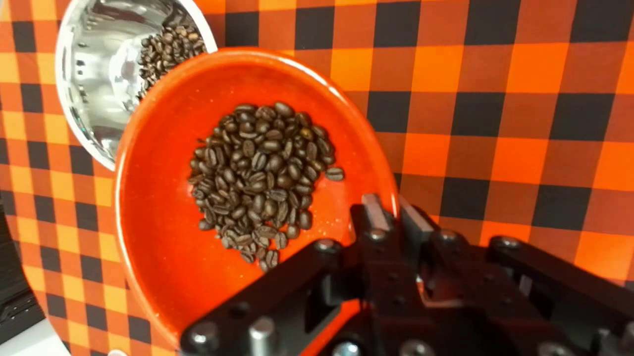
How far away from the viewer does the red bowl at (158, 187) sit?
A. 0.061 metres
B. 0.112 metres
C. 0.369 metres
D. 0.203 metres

D.

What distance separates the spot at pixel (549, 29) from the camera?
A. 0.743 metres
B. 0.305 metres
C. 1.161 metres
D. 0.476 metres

B.

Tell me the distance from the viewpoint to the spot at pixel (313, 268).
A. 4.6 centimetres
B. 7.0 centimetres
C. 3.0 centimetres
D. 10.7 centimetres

D.

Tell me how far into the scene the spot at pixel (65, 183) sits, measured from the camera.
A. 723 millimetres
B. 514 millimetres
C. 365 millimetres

B.

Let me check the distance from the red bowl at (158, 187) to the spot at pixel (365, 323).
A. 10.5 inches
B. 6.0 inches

B.

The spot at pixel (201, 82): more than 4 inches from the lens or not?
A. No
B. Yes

B.

